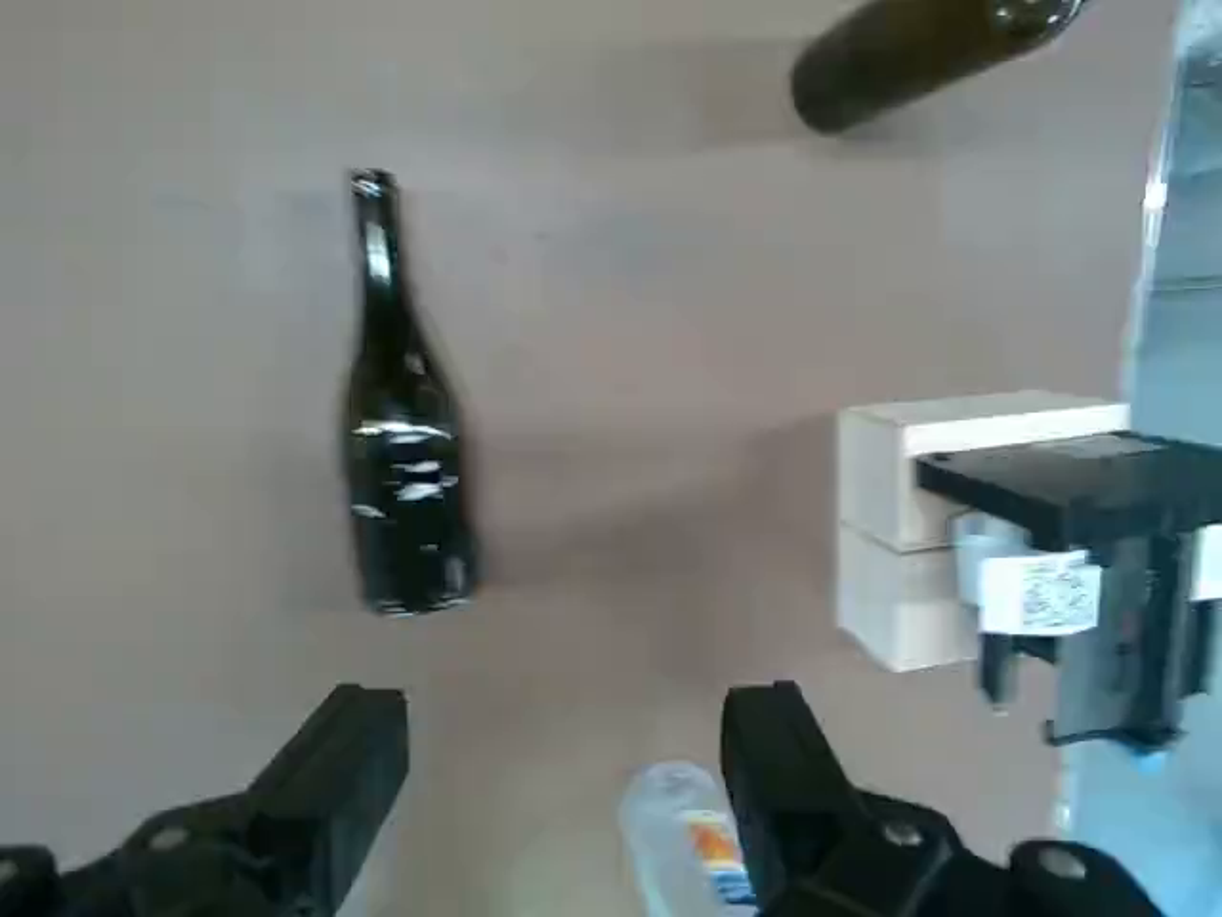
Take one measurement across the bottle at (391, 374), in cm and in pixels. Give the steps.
True size ≈ 29.1 cm
Edge pixels: (364, 171), (424, 612)
Apparent size = √((424 − 364)² + (612 − 171)²) = 445 px
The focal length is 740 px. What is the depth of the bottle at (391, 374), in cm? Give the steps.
Depth = focal length × true size ÷ apparent size = 740 × 29.1 ÷ 445 = 48.4 cm
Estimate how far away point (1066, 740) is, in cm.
45.3
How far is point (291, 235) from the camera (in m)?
0.511
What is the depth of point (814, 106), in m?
0.548
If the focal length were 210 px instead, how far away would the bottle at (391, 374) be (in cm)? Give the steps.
Depth = focal length × true size ÷ apparent size = 210 × 29.1 ÷ 445 = 13.7 cm
